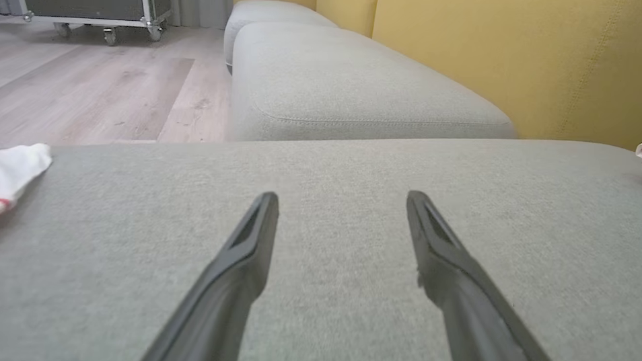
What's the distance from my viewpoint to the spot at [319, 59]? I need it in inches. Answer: The depth is 30.2 in.
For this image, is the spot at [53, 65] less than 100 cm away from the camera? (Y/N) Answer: N
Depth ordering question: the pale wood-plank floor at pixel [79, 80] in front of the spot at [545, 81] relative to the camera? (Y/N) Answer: N
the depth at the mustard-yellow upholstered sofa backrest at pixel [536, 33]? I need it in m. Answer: Around 0.658 m.
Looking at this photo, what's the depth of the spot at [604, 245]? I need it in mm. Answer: Roughly 234 mm.
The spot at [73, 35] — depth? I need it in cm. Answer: 235.7 cm from the camera.
